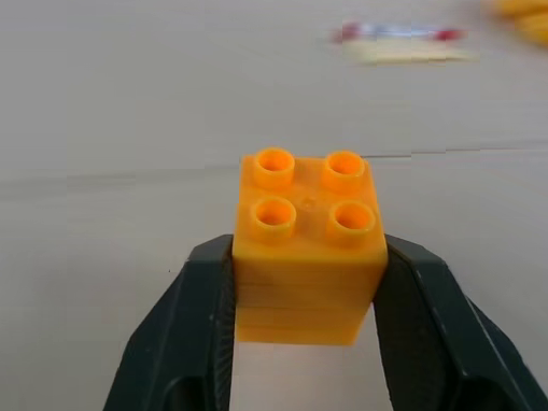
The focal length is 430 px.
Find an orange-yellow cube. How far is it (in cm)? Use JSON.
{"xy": [309, 244], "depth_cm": 8.6}
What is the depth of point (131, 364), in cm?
6.1
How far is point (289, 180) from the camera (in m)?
0.096
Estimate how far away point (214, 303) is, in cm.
6.7
